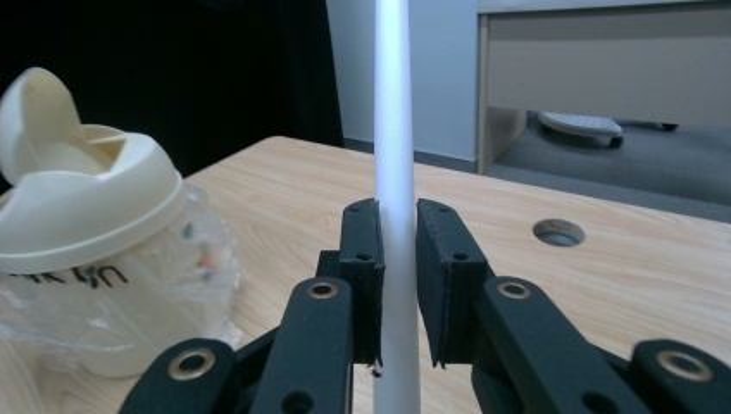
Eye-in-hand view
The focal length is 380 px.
The point at [599, 75] is at a depth of 123.3 cm.
The cup at [88, 207] is at a depth of 23.5 cm.
The straw at [397, 130] is at a depth of 9.8 cm.
